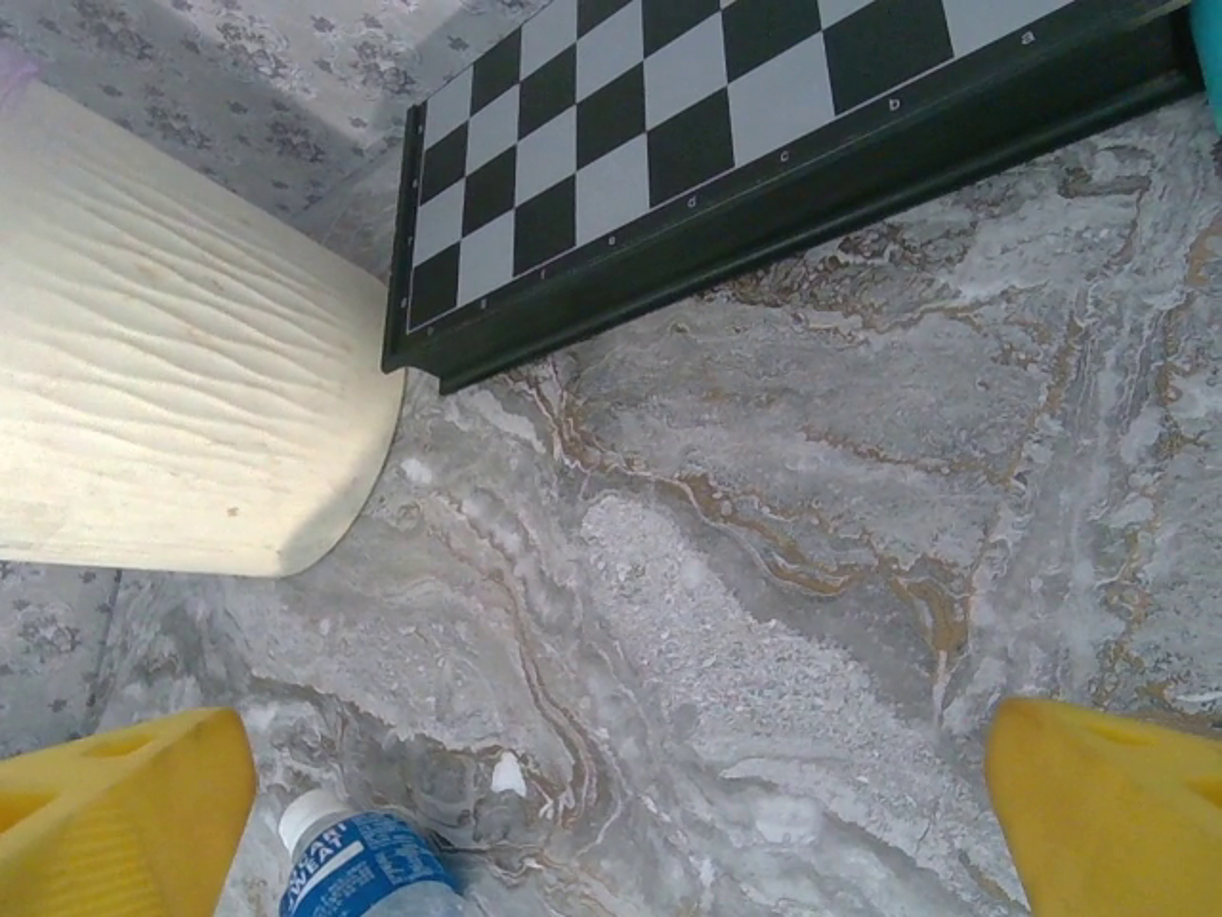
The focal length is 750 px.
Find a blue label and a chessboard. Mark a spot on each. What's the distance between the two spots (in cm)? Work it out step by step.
Blue label: pixel (367, 854), depth ≈ 30.6 cm
Chessboard: pixel (617, 142), depth ≈ 32.6 cm
Gap in the image plane ≈ 32.0 cm
Depth gap = 32.6 - 30.6 = 2.0 cm
Total distance = sqrt(gap in the image plane^2 + depth gap^2) = sqrt(32.0^2 + 2.0^2) = 32.1 cm
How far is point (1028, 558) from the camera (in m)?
0.221
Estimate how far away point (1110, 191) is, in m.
0.232
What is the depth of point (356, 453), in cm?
43.3
